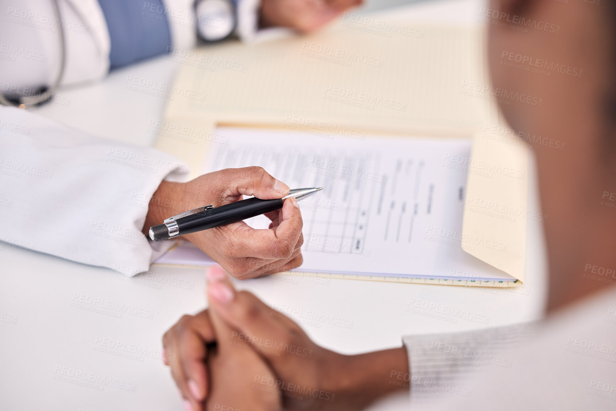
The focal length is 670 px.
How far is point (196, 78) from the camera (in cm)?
72.7
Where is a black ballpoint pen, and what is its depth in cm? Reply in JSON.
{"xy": [221, 214], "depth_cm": 48.2}
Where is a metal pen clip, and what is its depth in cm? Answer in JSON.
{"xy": [174, 223], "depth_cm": 47.5}
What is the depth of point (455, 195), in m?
0.571
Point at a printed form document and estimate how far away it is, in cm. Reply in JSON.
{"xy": [363, 201], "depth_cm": 56.9}
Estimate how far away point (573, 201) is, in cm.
34.7
